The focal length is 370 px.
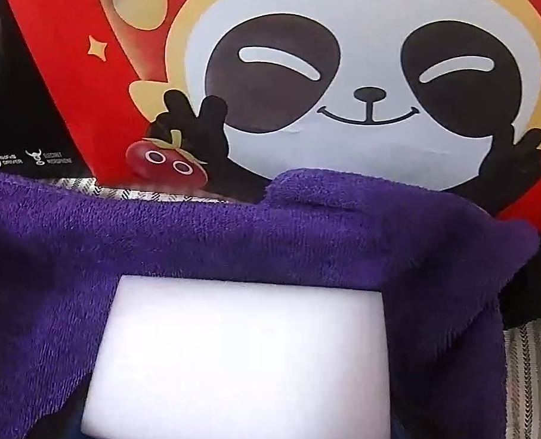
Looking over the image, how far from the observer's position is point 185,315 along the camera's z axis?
0.095 metres

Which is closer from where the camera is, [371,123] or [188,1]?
[188,1]

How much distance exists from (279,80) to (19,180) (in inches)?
4.65

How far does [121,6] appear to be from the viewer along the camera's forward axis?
8.7 cm

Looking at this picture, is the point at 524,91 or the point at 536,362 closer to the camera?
the point at 524,91

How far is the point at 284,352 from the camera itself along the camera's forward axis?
0.293ft

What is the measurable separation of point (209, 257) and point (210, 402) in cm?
4.5

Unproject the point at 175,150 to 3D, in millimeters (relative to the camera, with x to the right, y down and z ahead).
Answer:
(-33, -26, 127)

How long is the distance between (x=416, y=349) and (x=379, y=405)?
0.102 feet

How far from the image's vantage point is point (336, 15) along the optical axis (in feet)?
0.270

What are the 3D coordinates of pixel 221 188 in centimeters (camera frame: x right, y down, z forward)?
(-1.8, -1.2, 13.7)

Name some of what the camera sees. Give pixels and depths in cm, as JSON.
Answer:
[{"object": "white foam block", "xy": [241, 376], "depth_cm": 8.5}, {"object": "red panda-print paper bag", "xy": [348, 25], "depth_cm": 8.4}]

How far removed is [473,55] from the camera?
0.081m

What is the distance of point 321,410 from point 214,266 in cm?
5.4

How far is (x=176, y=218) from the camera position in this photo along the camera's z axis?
0.366 feet

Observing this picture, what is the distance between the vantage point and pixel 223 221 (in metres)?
0.111

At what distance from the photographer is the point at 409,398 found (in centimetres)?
10.7

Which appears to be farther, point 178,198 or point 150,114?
point 178,198
